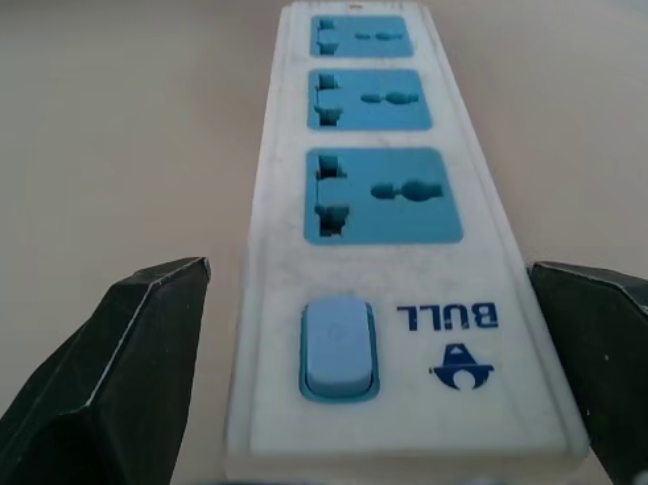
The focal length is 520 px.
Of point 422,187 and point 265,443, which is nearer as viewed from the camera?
point 265,443

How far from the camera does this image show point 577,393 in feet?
0.27

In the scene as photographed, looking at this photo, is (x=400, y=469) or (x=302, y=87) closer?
(x=400, y=469)

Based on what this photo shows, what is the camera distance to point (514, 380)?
0.08 meters

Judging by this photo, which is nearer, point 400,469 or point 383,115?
point 400,469

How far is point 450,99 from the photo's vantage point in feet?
0.48

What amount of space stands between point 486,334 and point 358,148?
0.06 metres

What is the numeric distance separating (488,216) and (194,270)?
0.06 meters

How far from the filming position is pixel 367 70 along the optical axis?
0.511 ft

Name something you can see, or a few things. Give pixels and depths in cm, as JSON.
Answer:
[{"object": "small blue switch", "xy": [339, 348], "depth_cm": 8.3}]

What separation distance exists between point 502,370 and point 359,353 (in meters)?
0.02

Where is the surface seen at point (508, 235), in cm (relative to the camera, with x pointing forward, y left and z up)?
(10.5, -3.7, 0.1)

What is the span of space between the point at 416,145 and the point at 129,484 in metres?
0.10

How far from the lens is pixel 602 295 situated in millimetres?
77

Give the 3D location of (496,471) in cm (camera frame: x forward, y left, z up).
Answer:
(7.7, -2.5, -3.4)

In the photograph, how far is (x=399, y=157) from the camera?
0.12m

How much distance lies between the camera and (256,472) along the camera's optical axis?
75 mm

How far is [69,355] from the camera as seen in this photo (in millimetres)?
63
